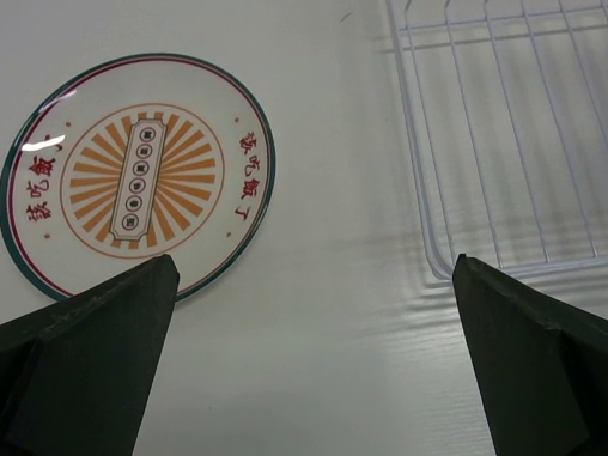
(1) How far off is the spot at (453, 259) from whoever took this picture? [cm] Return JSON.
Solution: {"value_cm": 31.8}
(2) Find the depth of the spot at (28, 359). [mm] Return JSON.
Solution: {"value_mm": 81}
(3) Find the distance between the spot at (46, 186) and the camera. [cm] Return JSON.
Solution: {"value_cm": 36.2}
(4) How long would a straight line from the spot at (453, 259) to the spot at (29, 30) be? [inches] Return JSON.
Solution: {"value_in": 16.0}
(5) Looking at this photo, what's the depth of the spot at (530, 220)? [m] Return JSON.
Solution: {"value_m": 0.320}
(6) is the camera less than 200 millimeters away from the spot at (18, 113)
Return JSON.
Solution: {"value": false}
